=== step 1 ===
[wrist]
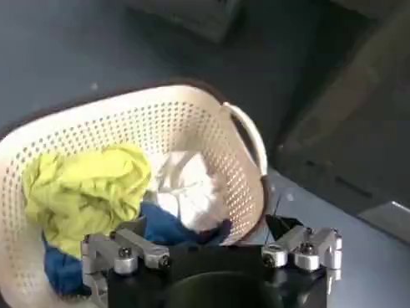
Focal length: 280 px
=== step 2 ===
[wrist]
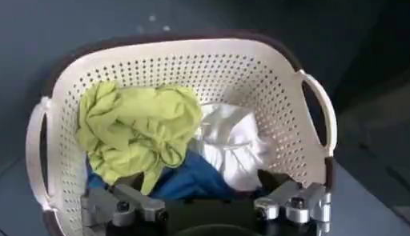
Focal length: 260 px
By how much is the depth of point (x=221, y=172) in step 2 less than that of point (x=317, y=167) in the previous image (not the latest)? 91 mm
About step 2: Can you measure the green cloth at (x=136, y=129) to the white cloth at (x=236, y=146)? 182 mm
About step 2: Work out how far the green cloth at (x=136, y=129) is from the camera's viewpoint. 450 mm
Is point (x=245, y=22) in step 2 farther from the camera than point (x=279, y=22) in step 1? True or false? false
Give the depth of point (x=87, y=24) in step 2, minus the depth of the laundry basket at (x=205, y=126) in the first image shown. 141 mm
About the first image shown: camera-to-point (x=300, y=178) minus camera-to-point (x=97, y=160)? 146 mm
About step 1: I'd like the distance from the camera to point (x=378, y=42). 358 mm
